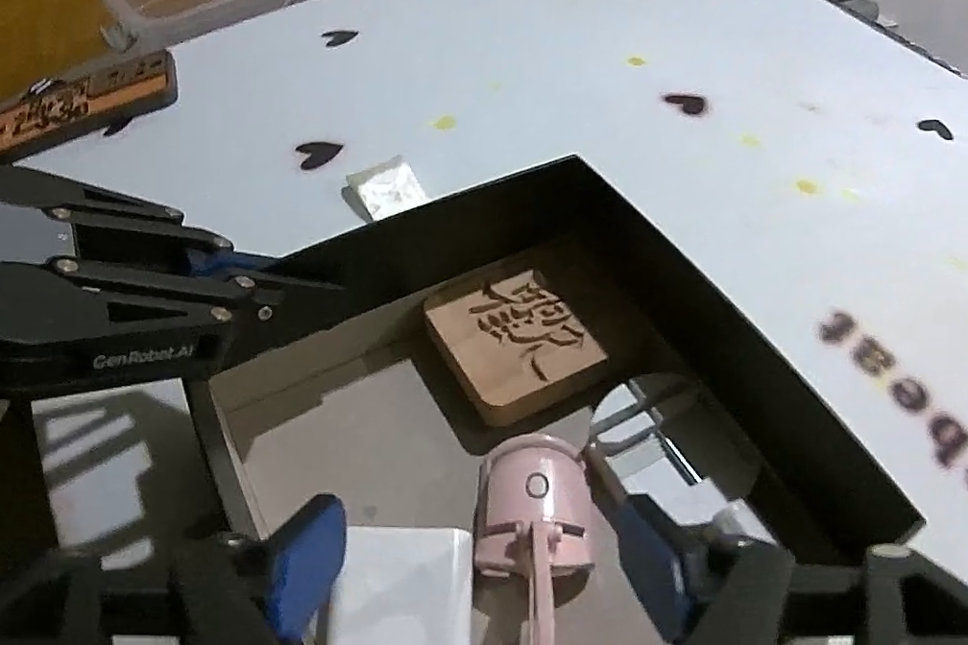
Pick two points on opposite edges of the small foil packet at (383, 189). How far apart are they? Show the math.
True size: about 3.3 cm
Endpoints: (358, 199), (416, 177)
Size in pixels = sqrt((416 - 358)^2 + (199 - 177)^2) = 62 px
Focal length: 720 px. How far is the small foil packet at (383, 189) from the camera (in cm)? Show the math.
Depth = focal length * true size / size in pixels = 720 * 3.3 / 62 = 38.3 cm
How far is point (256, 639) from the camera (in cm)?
6.6
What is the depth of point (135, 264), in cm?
23.1
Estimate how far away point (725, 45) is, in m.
0.499
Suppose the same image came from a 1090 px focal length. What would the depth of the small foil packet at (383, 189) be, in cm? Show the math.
Depth = focal length * true size / size in pixels = 1090 * 3.3 / 62 = 58.0 cm
